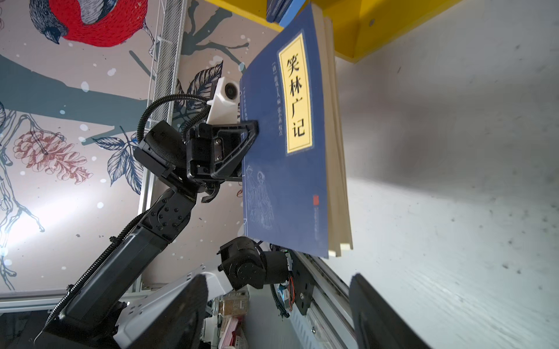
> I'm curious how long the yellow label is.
The span of the yellow label along its longest direction is 9 cm.
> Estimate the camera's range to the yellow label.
The yellow label sits 17 cm from the camera.
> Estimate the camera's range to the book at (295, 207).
The camera's distance to the book at (295, 207) comes out to 17 cm.
